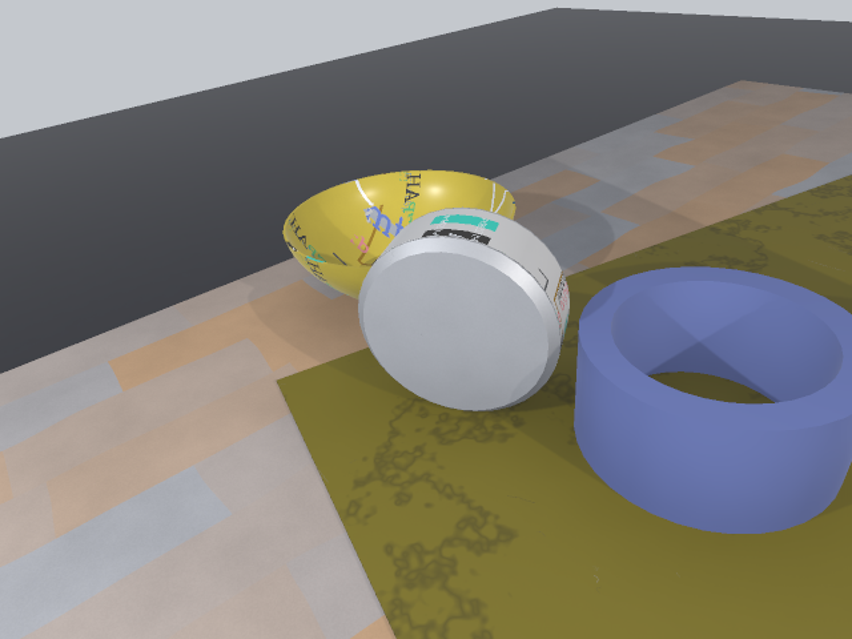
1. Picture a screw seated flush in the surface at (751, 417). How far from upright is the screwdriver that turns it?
Roughly 0°.
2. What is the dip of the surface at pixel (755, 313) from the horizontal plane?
Roughly 90°.
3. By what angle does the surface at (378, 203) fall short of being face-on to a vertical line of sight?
Roughly 57°.
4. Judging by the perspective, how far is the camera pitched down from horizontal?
Roughly 33°.
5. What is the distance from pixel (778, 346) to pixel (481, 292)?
Roughly 125 millimeters.
